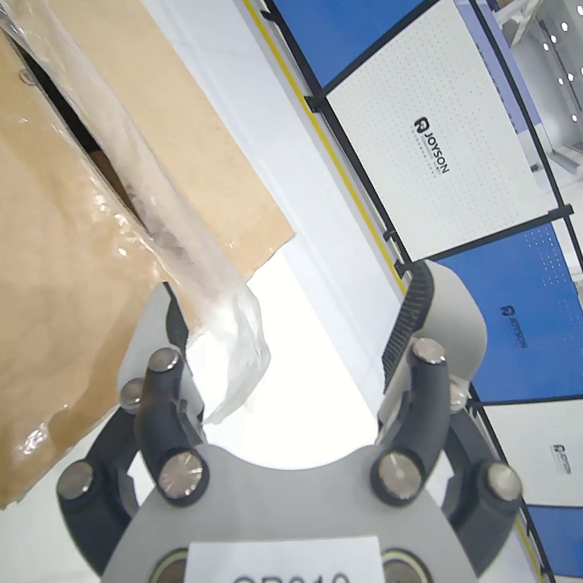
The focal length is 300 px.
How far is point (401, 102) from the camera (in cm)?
200.2
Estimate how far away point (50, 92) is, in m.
0.144
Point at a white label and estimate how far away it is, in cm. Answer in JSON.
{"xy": [333, 559], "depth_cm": 4.5}
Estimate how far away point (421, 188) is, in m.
2.173
